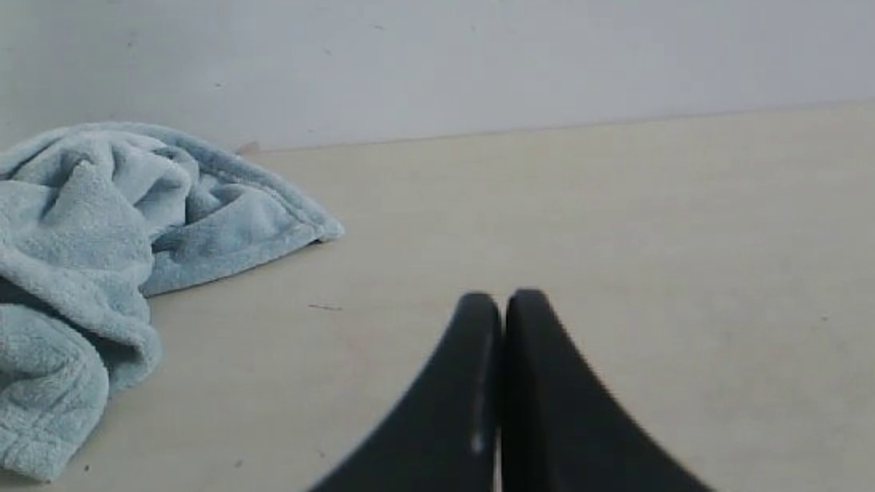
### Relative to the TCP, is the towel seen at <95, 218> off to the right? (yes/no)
No.

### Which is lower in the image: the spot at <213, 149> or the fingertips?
The fingertips.

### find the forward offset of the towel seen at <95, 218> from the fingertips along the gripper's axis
Approx. 279mm.

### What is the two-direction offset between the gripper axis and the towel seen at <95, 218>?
214mm left, then 111mm down.

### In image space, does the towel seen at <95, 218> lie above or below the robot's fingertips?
Above.

